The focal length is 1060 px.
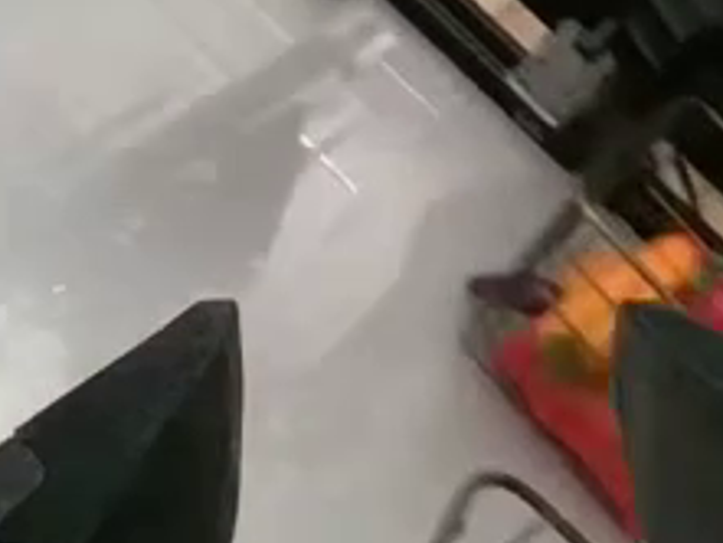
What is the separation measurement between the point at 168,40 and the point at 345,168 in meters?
0.123

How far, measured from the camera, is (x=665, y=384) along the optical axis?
0.305 feet

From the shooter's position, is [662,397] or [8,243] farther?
[8,243]

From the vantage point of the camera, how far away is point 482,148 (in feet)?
2.350

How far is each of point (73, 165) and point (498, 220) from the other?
11.53 inches

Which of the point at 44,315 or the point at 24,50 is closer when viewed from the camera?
the point at 44,315

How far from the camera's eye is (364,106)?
0.658 meters

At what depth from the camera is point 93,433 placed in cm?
7.6

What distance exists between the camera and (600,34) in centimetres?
88.1

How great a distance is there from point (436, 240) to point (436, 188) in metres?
0.048

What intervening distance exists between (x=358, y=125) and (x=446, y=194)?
69mm

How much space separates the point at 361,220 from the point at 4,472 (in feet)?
1.702

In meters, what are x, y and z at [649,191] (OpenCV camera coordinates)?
(0.214, -0.061, 0.793)

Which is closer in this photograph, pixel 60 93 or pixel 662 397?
pixel 662 397

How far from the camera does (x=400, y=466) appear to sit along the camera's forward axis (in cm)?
49.3

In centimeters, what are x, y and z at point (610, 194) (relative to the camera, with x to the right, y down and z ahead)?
(17.9, -5.6, 77.0)

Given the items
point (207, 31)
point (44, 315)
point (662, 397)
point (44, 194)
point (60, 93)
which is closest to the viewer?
point (662, 397)

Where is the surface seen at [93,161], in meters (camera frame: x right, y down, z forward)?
(-0.125, -0.051, 0.488)

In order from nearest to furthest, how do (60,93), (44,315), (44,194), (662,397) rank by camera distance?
(662,397) → (44,315) → (44,194) → (60,93)

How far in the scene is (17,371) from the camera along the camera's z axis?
399 mm

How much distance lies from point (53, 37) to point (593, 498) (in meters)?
0.363

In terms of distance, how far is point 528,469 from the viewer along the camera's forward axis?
54.7 cm

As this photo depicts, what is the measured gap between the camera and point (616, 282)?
560mm
